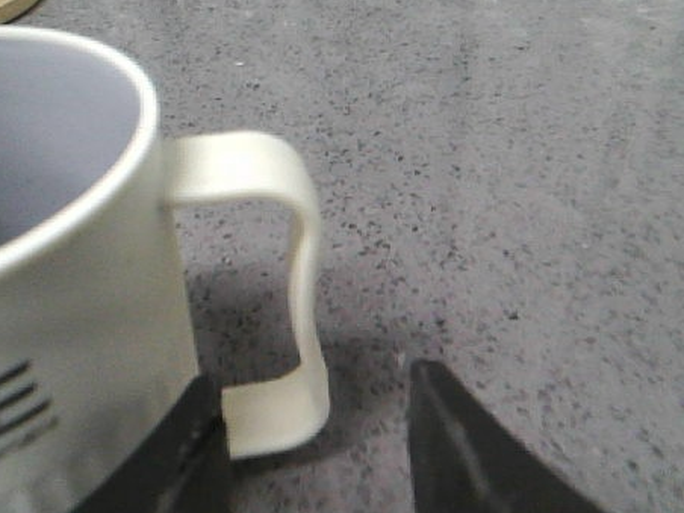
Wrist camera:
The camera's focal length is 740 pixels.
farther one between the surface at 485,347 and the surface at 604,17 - The surface at 604,17
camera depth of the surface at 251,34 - 358 mm
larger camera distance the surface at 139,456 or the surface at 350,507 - The surface at 350,507
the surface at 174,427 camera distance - 94 mm
